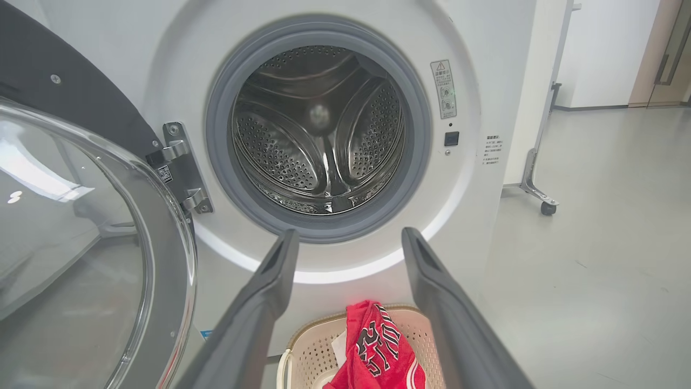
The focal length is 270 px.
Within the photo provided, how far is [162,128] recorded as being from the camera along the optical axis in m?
0.333

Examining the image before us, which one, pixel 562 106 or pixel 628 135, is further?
pixel 562 106

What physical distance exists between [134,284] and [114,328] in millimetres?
43

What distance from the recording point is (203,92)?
0.326m

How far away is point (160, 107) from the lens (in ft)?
1.051

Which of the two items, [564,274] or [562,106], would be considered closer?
[564,274]

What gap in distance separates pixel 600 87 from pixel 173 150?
3490 millimetres

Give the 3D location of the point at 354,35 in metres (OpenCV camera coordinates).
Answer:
(0.010, -0.189, 0.315)

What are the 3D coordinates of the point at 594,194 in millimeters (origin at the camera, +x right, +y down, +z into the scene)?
(1086, 12, 1119)

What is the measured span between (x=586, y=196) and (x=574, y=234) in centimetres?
35.6

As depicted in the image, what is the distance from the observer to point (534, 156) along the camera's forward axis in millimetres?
1059

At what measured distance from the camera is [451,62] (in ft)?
1.123

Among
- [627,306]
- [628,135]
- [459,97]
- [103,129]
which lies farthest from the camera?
[628,135]

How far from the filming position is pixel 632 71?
2282 mm

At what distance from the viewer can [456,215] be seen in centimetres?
43.4

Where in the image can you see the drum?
(321,135)

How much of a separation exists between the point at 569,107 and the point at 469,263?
119.40 inches

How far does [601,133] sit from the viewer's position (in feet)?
6.118
